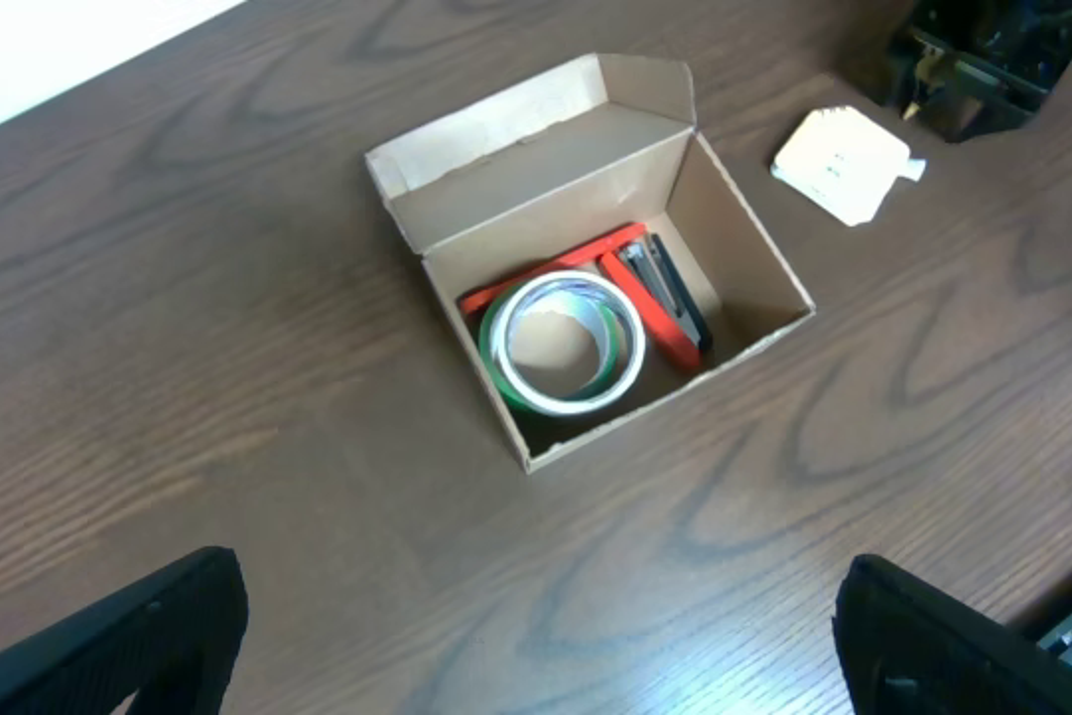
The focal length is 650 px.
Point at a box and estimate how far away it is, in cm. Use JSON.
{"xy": [574, 157], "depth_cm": 42.7}
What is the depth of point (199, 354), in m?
0.474
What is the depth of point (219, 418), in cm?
46.2
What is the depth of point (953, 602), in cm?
7.7
